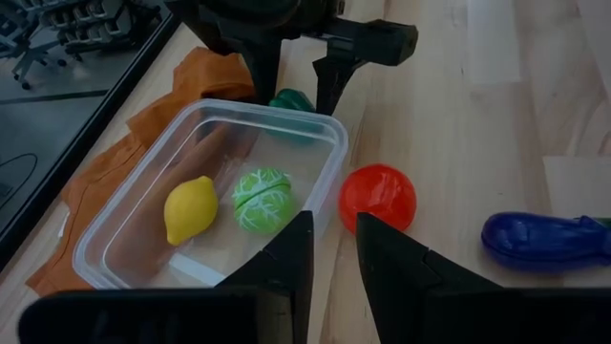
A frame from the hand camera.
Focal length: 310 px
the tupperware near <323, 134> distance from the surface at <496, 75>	17.9 cm
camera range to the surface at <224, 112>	27.0 cm
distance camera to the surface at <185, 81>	36.6 cm
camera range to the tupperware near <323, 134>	22.4 cm
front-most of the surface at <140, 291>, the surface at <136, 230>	the surface at <140, 291>
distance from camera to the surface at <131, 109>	46.1 cm
